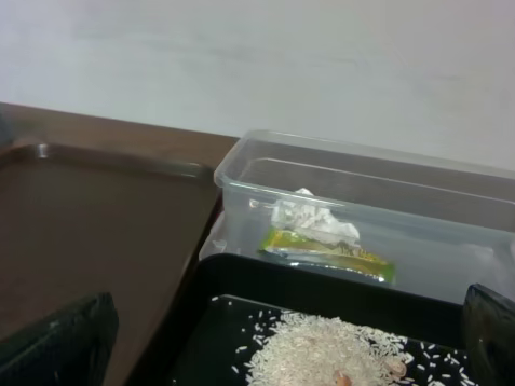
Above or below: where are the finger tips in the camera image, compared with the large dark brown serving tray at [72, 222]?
below
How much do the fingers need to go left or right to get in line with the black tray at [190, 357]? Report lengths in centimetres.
left: 6.8 cm
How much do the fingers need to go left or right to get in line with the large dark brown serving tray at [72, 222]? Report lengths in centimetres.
left: 22.9 cm
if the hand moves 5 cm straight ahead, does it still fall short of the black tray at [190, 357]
yes
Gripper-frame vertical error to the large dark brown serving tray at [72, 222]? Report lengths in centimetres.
down: 11.8 cm
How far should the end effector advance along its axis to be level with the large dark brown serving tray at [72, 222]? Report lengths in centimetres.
~25.6 cm
